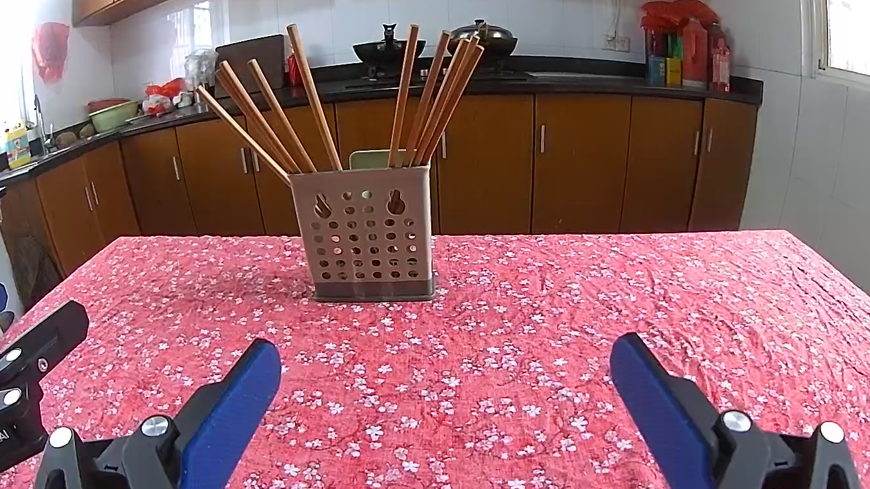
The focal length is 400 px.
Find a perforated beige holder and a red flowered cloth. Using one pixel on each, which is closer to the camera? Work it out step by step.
Perforated beige holder: at (367, 235), depth ~ 37.2 cm
Red flowered cloth: at (448, 471), depth ~ 22.0 cm
Comparison: 22.0 < 37.2
Answer: red flowered cloth
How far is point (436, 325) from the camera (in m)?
0.366
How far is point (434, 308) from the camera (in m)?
0.391
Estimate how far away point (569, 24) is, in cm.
179.4
